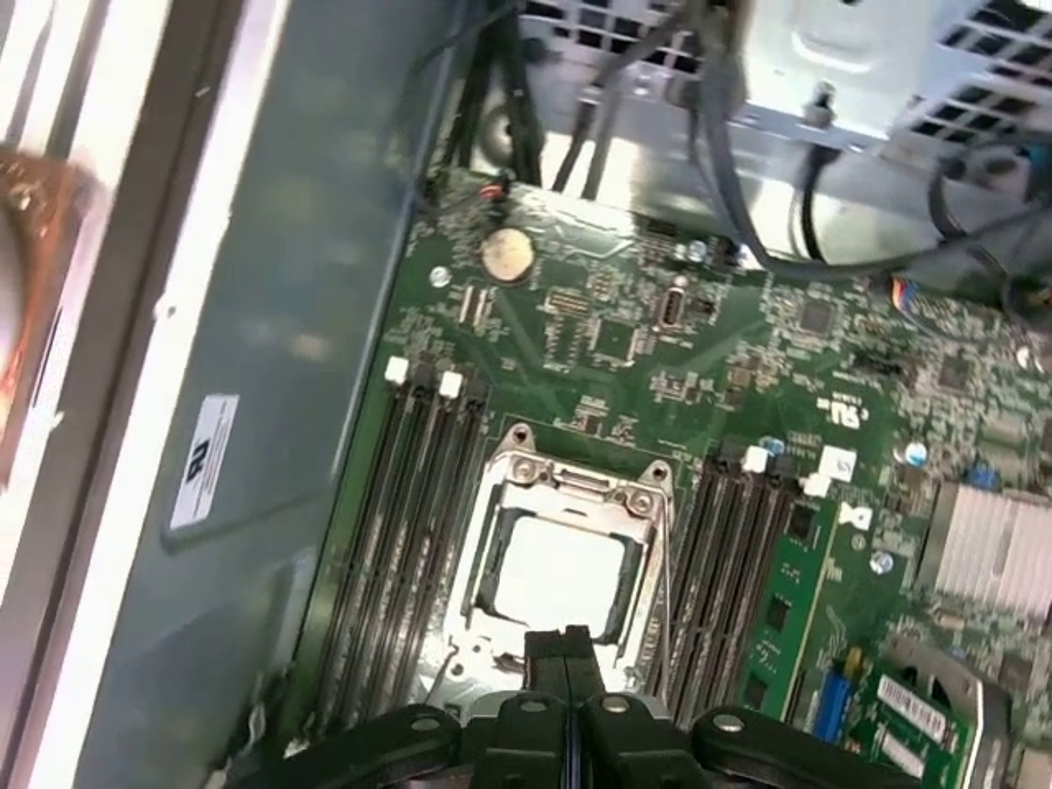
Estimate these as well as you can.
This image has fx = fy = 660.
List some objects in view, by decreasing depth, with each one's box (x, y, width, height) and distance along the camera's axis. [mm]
1. black cable: [441, 39, 52, 130], 271 mm
2. black cable: [582, 77, 41, 124], 271 mm
3. black cable: [687, 95, 43, 129], 269 mm
4. black cable: [491, 8, 51, 178], 267 mm
5. black cable: [799, 145, 41, 118], 262 mm
6. green motherboard: [283, 174, 769, 587], 253 mm
7. black cable: [927, 132, 125, 202], 251 mm
8. silver heat sink: [917, 485, 135, 136], 242 mm
9. black cable: [552, 5, 135, 187], 238 mm
10. black cable: [697, 23, 355, 258], 186 mm

